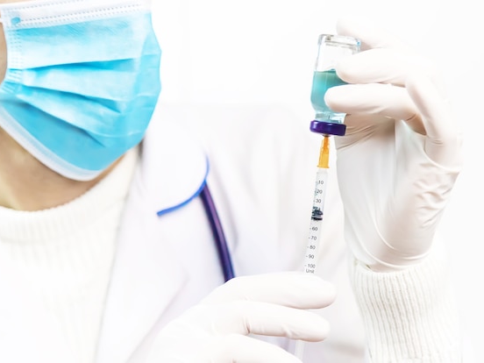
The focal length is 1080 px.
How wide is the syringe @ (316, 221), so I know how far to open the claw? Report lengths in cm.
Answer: 0.7 centimetres
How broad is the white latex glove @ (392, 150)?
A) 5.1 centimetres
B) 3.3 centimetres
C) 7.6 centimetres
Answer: C)
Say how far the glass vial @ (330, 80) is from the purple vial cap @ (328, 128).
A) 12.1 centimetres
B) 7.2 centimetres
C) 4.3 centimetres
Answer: C)
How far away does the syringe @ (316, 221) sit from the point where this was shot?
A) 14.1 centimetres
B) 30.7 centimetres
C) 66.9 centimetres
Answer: C)
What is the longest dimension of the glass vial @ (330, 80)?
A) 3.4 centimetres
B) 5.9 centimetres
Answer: B)
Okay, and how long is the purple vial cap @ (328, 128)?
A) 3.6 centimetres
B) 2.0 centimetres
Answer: B)
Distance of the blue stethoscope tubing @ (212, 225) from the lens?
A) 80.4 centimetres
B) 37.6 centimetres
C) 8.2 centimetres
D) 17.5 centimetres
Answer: A)
